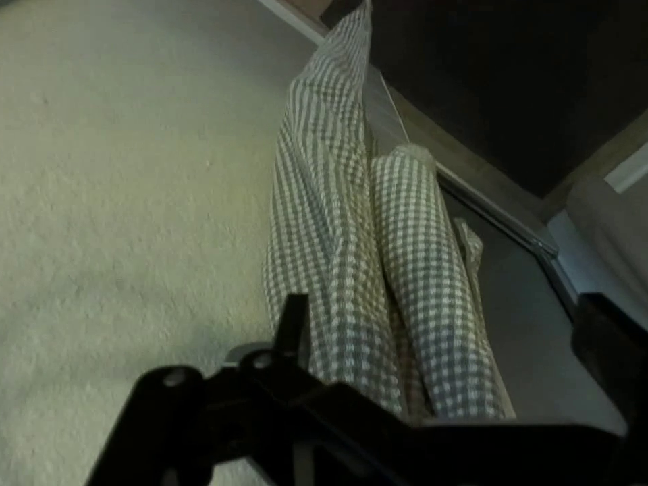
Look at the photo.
Camera-to-spot at (644,219) range?
(a) 66.8 cm
(b) 111.6 cm
(c) 310.9 cm
(d) 186.2 cm
(b) 111.6 cm
What's the camera's distance to the spot at (58,276)?
(a) 32.1 cm
(b) 7.3 cm
(c) 67.3 cm
(d) 15.4 cm
(a) 32.1 cm
Between the spot at (498,187) and the spot at (180,254), which is further from where the shot was taken?
(a) the spot at (498,187)
(b) the spot at (180,254)
(a) the spot at (498,187)
Give the depth of the spot at (531,345) relative to the camera.
(a) 64.0 cm
(b) 215.5 cm
(c) 117.4 cm
(c) 117.4 cm
Q: distance between the spot at (180,254) and the spot at (498,187)?
(a) 131.9 cm
(b) 45.9 cm
(c) 77.8 cm
(d) 27.1 cm
(a) 131.9 cm
How far is the spot at (570,115) to the spot at (58,276)?
(a) 236.9 cm
(b) 50.6 cm
(c) 84.6 cm
(d) 141.6 cm
(d) 141.6 cm
Tell me the distance between the camera and the spot at (570,115).
(a) 137.4 cm
(b) 206.4 cm
(a) 137.4 cm
How much distance lies between the spot at (644,219) and the spot at (531,345), point to point?
(a) 74.0 cm
(b) 139.3 cm
(c) 39.4 cm
(c) 39.4 cm
